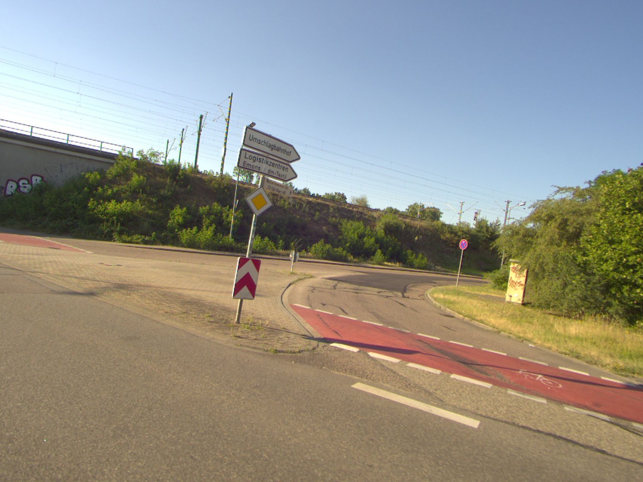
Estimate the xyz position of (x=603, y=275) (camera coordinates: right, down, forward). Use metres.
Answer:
(9.06, 1.08, 13.32)

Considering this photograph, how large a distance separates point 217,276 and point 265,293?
11.7ft

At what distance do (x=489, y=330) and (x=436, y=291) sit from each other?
8288mm

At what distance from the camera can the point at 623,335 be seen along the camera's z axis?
1185 centimetres

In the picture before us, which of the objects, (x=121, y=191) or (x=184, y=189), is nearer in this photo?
(x=121, y=191)

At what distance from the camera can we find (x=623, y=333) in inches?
473

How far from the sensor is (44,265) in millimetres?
11427

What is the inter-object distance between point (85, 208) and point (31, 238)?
7.95 metres

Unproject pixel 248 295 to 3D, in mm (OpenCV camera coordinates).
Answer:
(-1394, 1009, 7505)

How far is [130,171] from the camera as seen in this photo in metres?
33.5

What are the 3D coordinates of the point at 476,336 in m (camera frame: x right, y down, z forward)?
(4.09, 2.45, 10.74)

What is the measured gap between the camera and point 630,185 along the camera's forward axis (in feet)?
47.4

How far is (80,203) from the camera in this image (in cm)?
2723

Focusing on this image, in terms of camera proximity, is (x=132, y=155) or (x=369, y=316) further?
(x=132, y=155)

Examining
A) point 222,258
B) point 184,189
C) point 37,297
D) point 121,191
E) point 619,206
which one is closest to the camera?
point 37,297

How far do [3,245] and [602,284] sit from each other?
880 inches

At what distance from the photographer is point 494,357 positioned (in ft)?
26.9

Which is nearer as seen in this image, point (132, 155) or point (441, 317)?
point (441, 317)

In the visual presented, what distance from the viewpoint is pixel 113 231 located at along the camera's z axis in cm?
2584

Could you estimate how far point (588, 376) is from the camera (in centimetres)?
799

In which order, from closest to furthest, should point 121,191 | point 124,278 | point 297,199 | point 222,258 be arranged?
point 124,278
point 222,258
point 121,191
point 297,199

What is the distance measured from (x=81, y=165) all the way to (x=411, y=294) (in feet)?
99.5

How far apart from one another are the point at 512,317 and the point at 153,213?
24438mm
